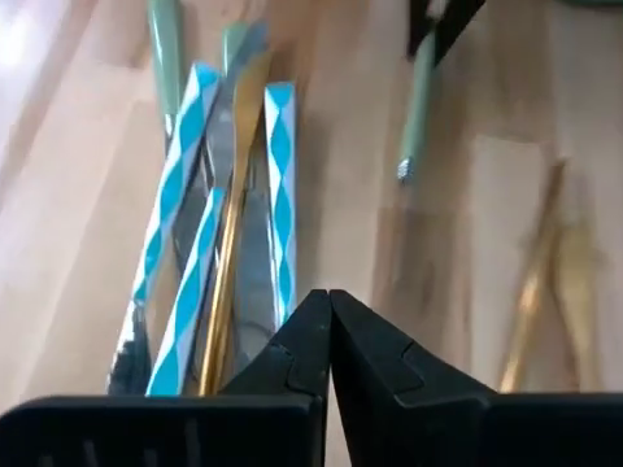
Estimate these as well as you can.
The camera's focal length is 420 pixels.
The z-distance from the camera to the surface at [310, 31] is 0.247 m.
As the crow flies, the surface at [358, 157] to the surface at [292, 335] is 0.153 m.
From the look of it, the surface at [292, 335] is 0.077 m from the camera.
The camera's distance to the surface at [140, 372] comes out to 0.169 m.
